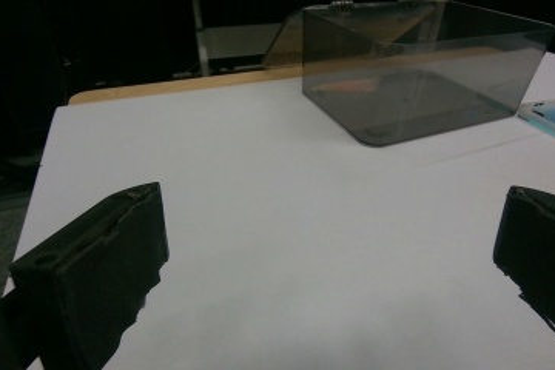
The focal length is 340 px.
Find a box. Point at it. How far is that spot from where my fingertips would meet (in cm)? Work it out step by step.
Where the fingertips would meet: at (327, 207), depth ≈ 11.4 cm
Box: at (420, 67), depth ≈ 29.3 cm
Ahead = object depth − fingertip depth = 29.3 − 11.4 = 17.9 cm
Right of the fingertips ≈ 9.7 cm
Down from the fingertips ≈ -11.1 cm
Total distance = √(ahead² + right² + down²) = √(17.9² + 9.7² + (-11.1)²) = 23.2 cm
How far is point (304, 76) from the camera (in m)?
0.416
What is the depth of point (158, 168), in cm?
29.6
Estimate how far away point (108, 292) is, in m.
0.065
